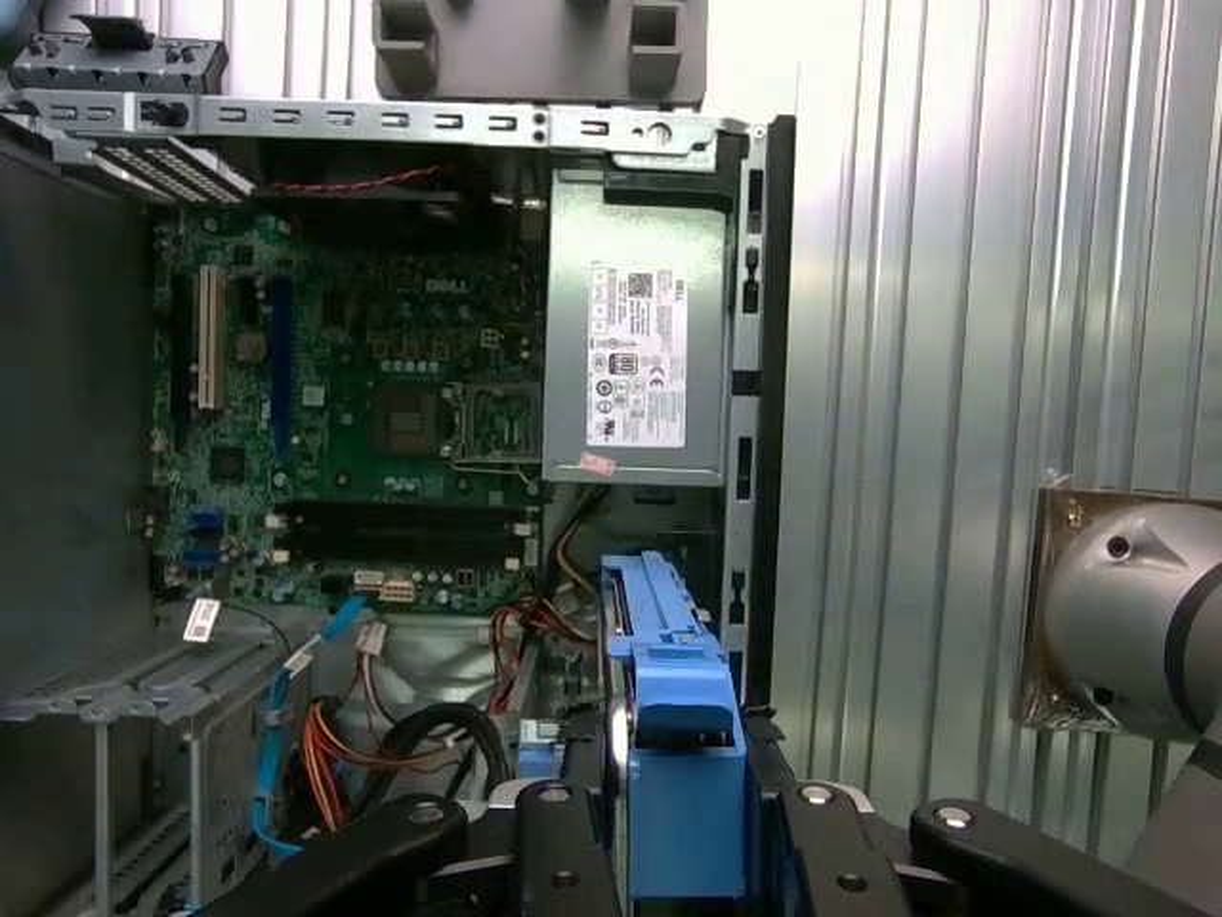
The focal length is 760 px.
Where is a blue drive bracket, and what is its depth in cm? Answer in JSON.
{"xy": [690, 746], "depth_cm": 13.6}
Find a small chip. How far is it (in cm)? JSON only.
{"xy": [226, 459], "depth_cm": 46.1}
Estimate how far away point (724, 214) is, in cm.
32.1
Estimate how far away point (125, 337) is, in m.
0.434
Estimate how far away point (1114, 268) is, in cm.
48.6
